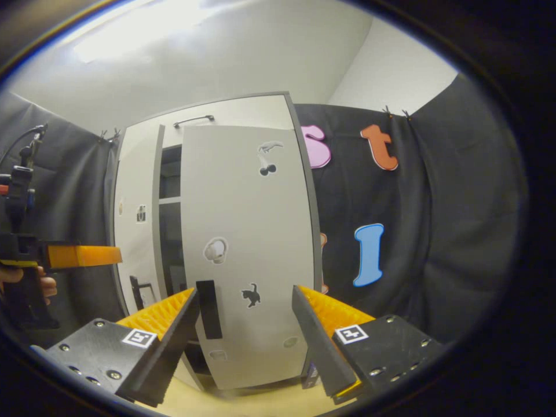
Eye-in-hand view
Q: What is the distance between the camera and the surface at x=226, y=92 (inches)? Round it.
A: 67 inches
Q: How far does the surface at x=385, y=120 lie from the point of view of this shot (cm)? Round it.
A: 85 centimetres
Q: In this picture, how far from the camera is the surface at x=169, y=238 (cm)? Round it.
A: 62 centimetres
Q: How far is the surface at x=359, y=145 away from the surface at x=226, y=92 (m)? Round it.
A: 1.73 metres
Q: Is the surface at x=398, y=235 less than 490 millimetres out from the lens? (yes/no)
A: No
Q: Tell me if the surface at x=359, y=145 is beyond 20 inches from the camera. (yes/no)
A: Yes
